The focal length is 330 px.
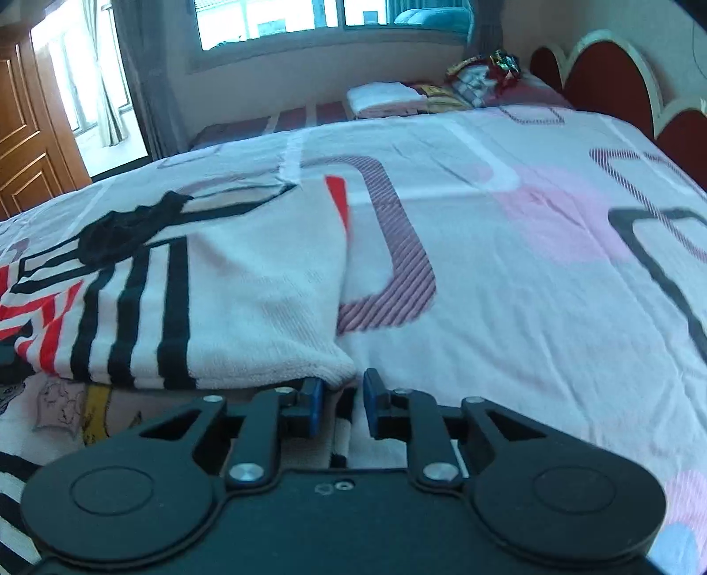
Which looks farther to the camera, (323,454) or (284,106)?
(284,106)

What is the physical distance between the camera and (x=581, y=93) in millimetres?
1111

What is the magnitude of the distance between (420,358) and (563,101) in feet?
4.912

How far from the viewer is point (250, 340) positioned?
0.176 meters

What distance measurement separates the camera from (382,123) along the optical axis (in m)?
0.454

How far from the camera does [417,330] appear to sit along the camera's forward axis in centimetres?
18.9

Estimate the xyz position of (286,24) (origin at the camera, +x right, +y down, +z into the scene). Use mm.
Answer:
(-373, -1665, 1458)

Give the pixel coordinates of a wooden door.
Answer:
[26, 132]

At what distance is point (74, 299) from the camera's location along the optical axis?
219 mm

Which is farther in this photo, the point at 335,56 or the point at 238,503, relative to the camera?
the point at 335,56

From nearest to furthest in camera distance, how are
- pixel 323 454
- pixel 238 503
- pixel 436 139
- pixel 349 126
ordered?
pixel 238 503 < pixel 323 454 < pixel 436 139 < pixel 349 126

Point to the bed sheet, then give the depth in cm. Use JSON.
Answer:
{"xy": [507, 247], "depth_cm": 23.4}

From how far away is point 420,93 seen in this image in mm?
1224

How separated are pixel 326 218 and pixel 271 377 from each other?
0.459ft

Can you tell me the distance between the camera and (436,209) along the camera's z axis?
27.6cm

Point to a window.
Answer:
[309,22]

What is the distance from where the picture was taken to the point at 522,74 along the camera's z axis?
1.078 m

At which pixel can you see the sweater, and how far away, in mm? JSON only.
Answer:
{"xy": [248, 283], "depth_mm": 209}

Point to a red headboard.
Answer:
[619,89]

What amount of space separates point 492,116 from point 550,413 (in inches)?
19.31

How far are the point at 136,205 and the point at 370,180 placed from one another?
30.1cm

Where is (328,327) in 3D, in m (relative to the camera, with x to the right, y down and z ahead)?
(-0.011, 0.016, 0.180)
